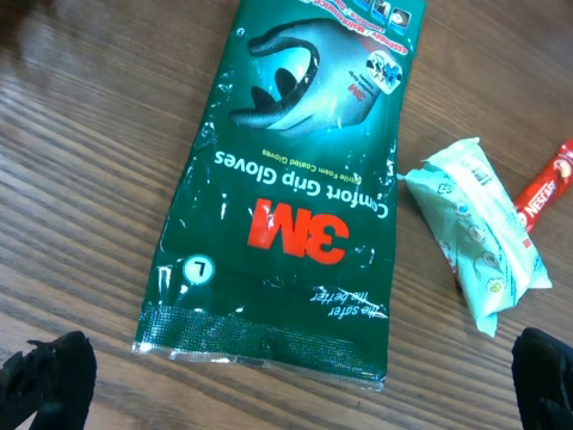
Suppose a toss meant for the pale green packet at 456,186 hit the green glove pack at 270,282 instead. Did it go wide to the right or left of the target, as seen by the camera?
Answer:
left
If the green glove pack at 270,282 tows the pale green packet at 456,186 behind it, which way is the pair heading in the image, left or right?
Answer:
left
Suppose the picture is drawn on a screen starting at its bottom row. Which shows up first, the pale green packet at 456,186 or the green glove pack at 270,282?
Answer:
the green glove pack
